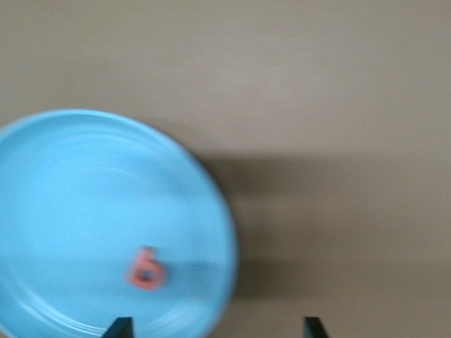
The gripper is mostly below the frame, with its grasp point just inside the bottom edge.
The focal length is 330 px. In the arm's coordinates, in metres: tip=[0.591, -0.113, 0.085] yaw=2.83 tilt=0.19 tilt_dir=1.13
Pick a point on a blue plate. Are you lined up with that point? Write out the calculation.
Blue plate: pixel (75, 188)
Where the gripper would land: (227, 261)
Gap right in the image ≈ -0.112 m
Gap up in the image ≈ 0.053 m
Image right, in the arm's axes = (cos(yaw), sin(yaw)) = (cos(2.83), sin(2.83)) = (-0.952, 0.307)
Image up, in the arm's axes = (-sin(yaw), cos(yaw)) = (-0.307, -0.952)
Move = gap right × image right + gap up × image up = -0.112 × (-0.952, 0.307) + 0.053 × (-0.307, -0.952) = (0.090, -0.085) m
Goal = tip + move = (0.591, -0.113) + (0.090, -0.085) = (0.681, -0.198) m
Distance to move = √(0.090² + (-0.085)²) = 0.124 m
Lined up (within 0.02 m)? 0.124 ≥ 0.02, so no
